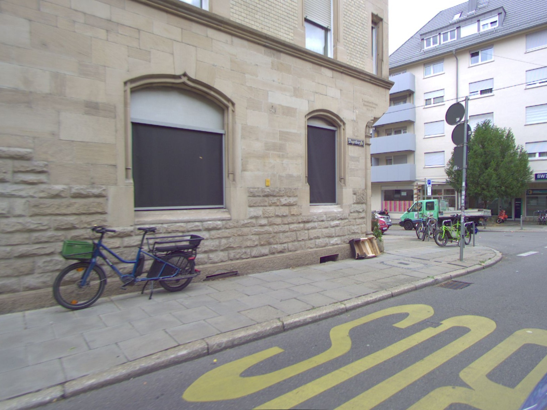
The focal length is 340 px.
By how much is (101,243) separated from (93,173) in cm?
109

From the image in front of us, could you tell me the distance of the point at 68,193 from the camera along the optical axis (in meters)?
5.04

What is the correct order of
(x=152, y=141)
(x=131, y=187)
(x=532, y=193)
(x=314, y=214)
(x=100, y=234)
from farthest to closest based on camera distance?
(x=532, y=193) → (x=314, y=214) → (x=152, y=141) → (x=131, y=187) → (x=100, y=234)

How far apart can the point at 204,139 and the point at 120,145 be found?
1.60 metres

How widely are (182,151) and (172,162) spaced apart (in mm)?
274

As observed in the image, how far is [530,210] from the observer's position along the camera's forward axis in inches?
1160

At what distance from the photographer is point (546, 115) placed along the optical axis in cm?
2586

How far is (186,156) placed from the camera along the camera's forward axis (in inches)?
249

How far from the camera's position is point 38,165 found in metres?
4.80

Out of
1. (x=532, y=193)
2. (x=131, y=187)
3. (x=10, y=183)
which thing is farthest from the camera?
(x=532, y=193)

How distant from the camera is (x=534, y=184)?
2925cm

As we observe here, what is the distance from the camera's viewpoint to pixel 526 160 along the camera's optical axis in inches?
950

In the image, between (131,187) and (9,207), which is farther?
(131,187)

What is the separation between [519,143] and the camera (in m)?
27.2

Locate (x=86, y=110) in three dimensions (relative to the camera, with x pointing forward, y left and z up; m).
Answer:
(5.15, 2.77, 1.36)

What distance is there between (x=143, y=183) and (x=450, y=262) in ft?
23.6

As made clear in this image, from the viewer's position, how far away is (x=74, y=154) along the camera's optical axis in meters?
5.09

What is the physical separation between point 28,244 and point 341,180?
21.8 ft

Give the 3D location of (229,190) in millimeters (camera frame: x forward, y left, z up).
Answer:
(6791, 863, 269)

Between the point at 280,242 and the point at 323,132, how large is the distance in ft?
9.92

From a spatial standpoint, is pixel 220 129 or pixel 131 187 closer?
pixel 131 187

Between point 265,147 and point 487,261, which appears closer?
point 265,147

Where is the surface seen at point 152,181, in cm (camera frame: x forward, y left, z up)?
(597, 209, 39)
